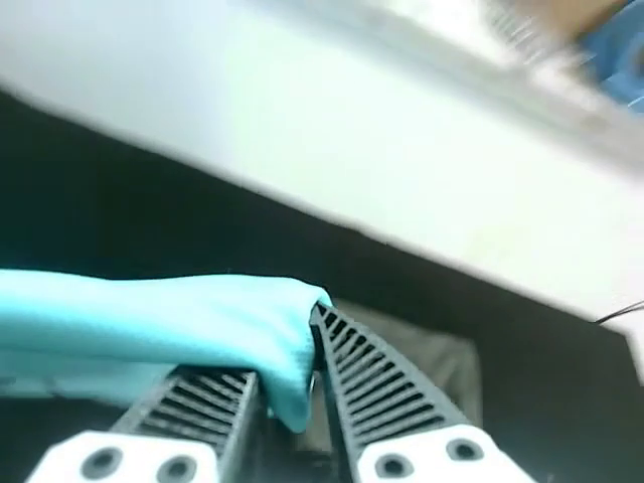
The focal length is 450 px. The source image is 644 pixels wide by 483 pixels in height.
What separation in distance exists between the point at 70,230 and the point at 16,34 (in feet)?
0.886

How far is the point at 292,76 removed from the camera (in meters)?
0.594

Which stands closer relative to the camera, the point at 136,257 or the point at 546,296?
the point at 136,257

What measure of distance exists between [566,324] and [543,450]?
0.597ft

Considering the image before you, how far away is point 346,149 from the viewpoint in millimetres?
590

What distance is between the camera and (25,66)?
0.507 metres

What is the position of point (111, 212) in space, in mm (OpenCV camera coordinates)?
(-217, -28, 445)

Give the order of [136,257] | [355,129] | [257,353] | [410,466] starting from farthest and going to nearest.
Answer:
[355,129] > [136,257] > [257,353] > [410,466]

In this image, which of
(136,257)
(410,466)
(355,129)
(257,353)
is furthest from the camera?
(355,129)

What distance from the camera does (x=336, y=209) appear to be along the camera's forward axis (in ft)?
1.853

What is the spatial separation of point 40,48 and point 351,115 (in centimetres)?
37.2

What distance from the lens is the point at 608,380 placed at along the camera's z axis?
0.559 m

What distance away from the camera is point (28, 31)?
0.515 m

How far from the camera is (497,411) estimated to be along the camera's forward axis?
0.475 metres

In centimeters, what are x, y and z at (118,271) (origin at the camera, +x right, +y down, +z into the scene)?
(-19.6, 2.7, 41.4)

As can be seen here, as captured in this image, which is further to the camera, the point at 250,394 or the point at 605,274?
the point at 605,274

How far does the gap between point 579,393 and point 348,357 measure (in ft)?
1.742

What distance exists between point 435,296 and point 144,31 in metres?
0.471

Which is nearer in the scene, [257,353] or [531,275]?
[257,353]

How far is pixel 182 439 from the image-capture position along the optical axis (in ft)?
0.271

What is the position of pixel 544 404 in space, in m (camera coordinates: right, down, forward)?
(0.233, 0.179, 0.503)

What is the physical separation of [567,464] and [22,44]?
0.747 meters

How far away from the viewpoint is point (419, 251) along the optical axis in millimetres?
571
